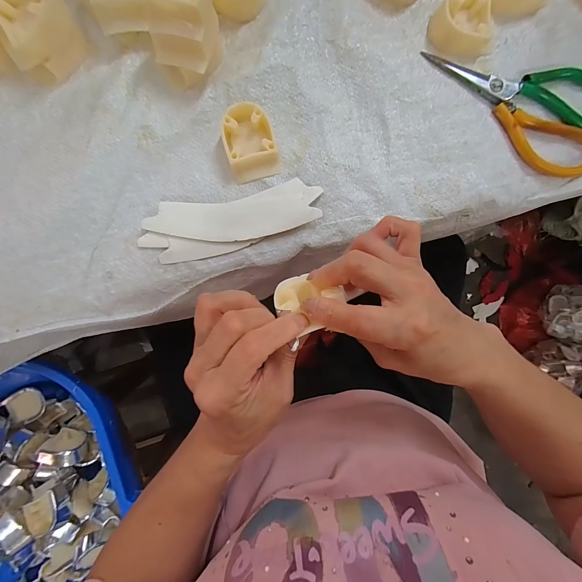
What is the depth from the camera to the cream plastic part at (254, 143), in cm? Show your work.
Edges: (236, 103), (259, 178)
Real span parallel to the image plane ≈ 7.1 cm
Apparent span = √((259 − 236)² + (178 − 103)²) = 78 px
Focal length ≈ 290 px
Distance = focal length × real span / apparent span = 290 × 7.1 / 78 = 26.4 cm
